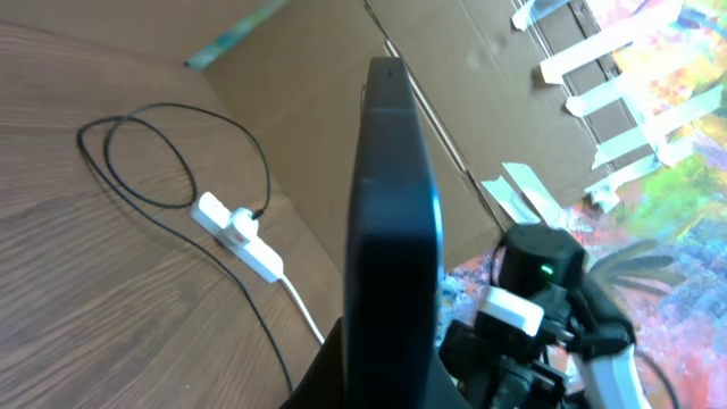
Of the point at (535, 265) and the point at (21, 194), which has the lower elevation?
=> It's the point at (21, 194).
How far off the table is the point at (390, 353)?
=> Its height is 34.7 cm.
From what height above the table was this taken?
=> It's 36.7 cm up.
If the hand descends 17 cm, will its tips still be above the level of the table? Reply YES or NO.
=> YES
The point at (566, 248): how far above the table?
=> It's 43.3 cm up.
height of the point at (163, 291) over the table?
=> It's 0.0 cm up.
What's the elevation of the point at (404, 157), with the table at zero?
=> Its height is 36.4 cm.
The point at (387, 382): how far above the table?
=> Its height is 34.4 cm.
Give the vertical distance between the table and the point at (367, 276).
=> Its height is 35.2 cm.
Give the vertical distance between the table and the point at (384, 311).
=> It's 35.1 cm up.
